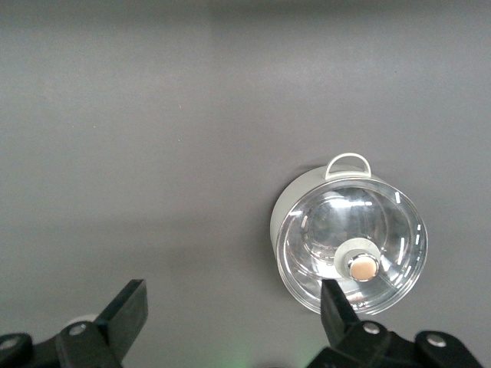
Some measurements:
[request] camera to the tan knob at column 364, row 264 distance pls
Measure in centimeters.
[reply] 41.8 centimeters, roughly.
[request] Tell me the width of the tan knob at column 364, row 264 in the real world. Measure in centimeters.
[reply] It measures about 4.2 centimeters.
